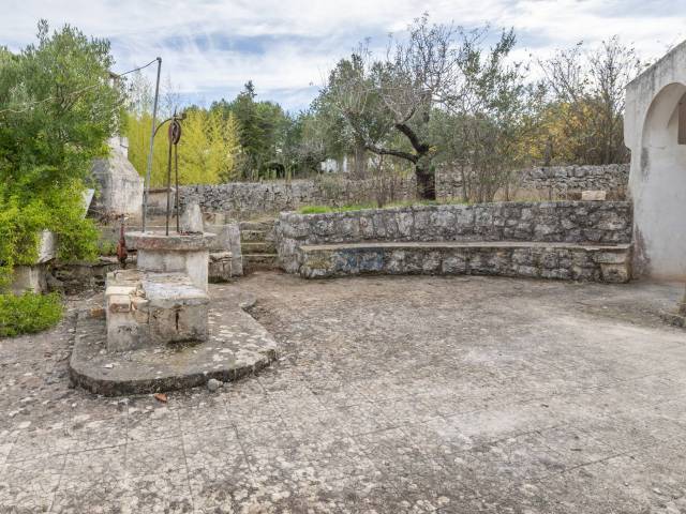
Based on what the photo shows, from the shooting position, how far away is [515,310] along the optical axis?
5762 mm

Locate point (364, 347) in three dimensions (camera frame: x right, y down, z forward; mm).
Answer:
(191, 787, 4344)

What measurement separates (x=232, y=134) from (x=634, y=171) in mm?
19851

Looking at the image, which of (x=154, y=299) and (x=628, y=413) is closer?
(x=628, y=413)

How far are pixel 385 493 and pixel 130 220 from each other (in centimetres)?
833

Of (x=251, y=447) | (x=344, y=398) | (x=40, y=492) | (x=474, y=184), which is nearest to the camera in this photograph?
(x=40, y=492)

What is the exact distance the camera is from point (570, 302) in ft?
20.3

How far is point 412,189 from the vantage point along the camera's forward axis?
11.7 metres

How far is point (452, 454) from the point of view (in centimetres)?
249

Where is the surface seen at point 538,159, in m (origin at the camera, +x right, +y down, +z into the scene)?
(5.91, -2.97, 15.11)

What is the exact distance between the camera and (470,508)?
6.82ft

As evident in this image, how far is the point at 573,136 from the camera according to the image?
14602 mm

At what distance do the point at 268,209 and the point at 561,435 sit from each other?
1516cm

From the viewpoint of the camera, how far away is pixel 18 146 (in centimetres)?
584

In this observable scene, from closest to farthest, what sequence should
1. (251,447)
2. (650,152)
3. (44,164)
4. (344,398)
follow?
1. (251,447)
2. (344,398)
3. (44,164)
4. (650,152)

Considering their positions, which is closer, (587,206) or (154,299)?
(154,299)

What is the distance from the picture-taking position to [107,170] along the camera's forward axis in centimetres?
927

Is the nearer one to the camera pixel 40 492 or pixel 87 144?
pixel 40 492

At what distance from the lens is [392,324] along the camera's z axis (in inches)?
201

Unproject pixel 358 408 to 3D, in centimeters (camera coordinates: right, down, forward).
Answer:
(9, 93, 305)

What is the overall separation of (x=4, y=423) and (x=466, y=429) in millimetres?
2574

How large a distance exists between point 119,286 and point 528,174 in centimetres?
1188

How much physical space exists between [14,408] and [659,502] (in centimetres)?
343
